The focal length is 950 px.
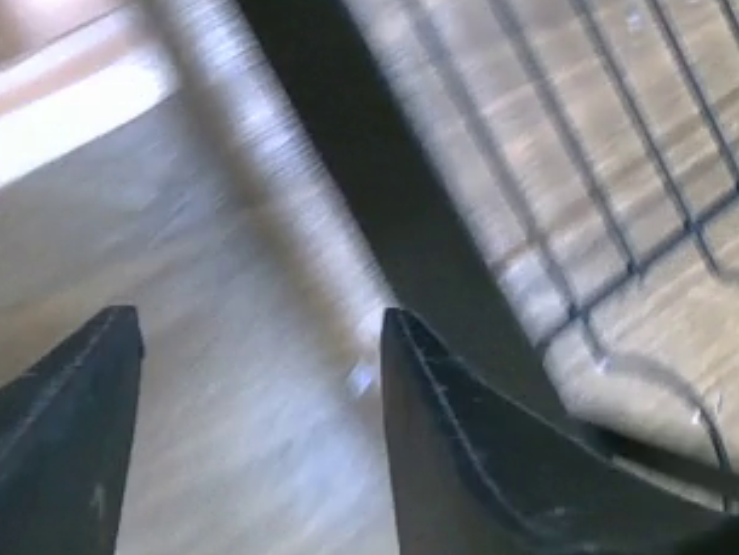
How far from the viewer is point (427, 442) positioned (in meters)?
0.103

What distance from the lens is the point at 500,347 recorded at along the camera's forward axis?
16.9 cm

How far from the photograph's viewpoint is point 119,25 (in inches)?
5.44

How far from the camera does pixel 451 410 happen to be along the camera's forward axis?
102 mm

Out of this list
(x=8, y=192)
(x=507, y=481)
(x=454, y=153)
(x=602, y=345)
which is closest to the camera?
(x=507, y=481)

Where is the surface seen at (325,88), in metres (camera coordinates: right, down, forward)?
(-0.008, -0.034, 0.167)

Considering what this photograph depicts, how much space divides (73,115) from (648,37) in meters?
0.157

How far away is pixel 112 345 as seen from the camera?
0.128m

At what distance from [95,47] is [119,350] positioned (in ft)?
0.148

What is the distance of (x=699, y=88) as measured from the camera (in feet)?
0.811

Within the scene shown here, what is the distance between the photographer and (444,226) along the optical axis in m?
0.163

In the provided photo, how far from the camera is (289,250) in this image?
8.18 inches

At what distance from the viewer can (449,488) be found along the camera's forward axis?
8.9cm

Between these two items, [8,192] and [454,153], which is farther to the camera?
[454,153]

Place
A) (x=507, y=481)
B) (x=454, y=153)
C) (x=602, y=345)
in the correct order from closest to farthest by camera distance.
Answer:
(x=507, y=481) → (x=454, y=153) → (x=602, y=345)

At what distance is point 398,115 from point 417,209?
0.83 inches

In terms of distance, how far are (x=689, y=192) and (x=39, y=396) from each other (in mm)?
190

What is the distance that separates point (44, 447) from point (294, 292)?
0.379ft

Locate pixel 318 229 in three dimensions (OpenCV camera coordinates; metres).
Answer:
(-0.012, -0.011, 0.210)

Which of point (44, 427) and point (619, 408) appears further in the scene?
point (619, 408)

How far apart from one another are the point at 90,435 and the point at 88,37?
59 millimetres

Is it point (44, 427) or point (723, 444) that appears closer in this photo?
point (44, 427)

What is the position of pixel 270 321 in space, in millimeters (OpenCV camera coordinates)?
(-22, 9, 208)
